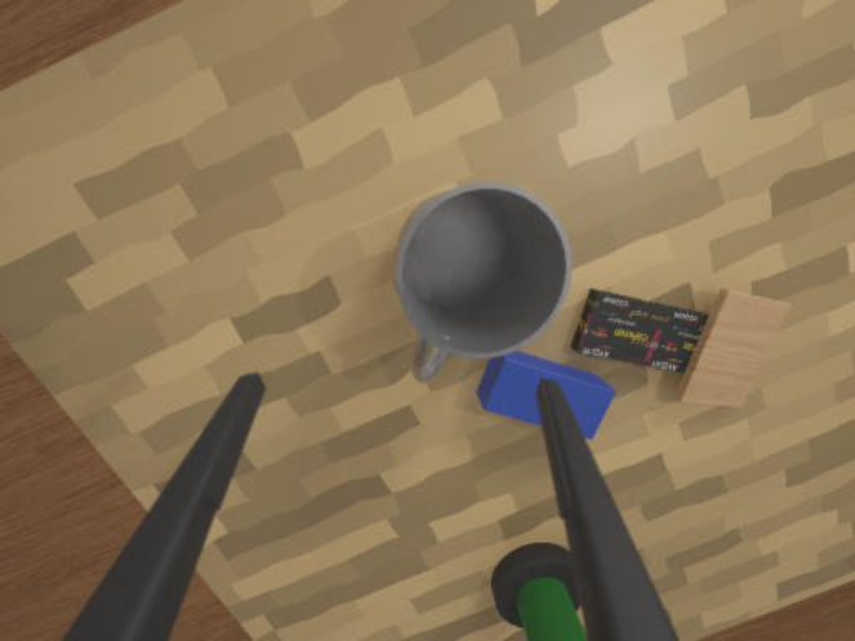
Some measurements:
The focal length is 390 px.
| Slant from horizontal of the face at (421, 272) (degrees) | 0° |
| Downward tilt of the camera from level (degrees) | 73° |
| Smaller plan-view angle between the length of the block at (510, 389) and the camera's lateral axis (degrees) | 19° |
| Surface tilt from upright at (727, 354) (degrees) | 79° |
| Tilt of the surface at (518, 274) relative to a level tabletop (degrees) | 90° |
